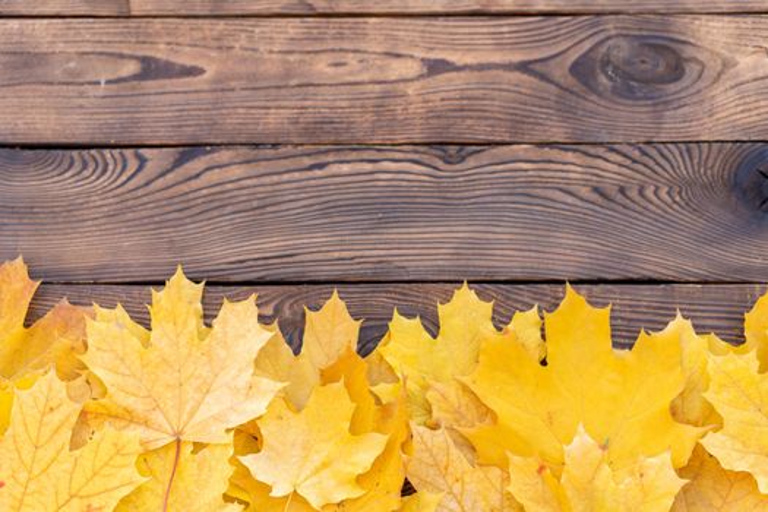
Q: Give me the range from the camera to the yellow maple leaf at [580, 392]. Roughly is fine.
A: 84 cm
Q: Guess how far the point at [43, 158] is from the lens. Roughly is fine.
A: 95 cm
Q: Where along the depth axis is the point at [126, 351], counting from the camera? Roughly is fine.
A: 84 cm
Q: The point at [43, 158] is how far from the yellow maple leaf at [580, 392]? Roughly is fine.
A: 47 cm
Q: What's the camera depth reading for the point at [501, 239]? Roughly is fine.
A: 94 cm
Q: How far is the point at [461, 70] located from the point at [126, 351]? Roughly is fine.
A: 35 cm
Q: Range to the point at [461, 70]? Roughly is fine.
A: 96 cm
